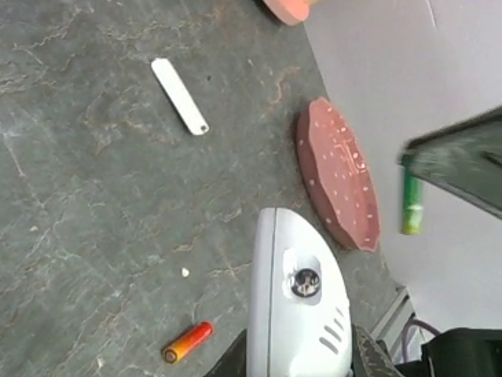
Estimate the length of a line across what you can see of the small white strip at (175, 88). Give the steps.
Physical size ≈ 6.2 cm
Opposite edges: (157, 59), (203, 133)
Size in pixels = √((203 - 157)² + (133 - 59)²) = 87 px
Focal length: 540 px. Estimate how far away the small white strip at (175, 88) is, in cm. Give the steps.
Distance from the camera = focal length · physical size / size in pixels = 540 · 6.2 / 87 = 38.5 cm
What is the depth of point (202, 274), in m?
0.374
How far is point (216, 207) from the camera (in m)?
0.414
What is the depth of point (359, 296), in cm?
65.1
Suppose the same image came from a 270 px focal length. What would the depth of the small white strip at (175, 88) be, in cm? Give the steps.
Distance from the camera = focal length · physical size / size in pixels = 270 · 6.2 / 87 = 19.2 cm
